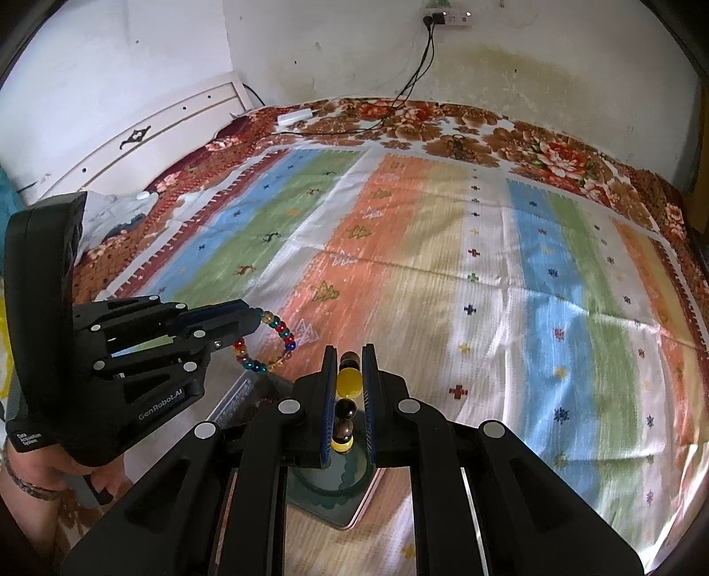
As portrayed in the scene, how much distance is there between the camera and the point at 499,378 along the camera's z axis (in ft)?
0.87

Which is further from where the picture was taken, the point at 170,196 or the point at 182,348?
the point at 170,196

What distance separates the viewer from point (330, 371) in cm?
10.1

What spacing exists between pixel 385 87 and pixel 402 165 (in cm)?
53.0

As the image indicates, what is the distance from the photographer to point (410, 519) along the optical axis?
0.558 ft

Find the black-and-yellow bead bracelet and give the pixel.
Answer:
[347,398]

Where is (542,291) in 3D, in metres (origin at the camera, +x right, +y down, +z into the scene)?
(0.278, 0.001, 0.332)

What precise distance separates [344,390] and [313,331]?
0.22 meters

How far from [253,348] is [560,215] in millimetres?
660

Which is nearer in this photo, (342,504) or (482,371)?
(342,504)

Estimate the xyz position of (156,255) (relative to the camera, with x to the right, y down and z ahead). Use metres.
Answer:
(-0.412, -0.073, 0.459)

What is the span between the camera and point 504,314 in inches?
12.57

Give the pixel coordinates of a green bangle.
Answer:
(330, 480)

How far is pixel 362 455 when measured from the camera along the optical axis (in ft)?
0.72

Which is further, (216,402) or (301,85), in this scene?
(301,85)

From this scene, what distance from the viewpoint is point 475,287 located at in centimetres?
35.1

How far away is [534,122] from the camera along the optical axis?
68.9cm

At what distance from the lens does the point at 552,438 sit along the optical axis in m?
0.20

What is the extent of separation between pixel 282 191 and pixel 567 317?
1.966ft
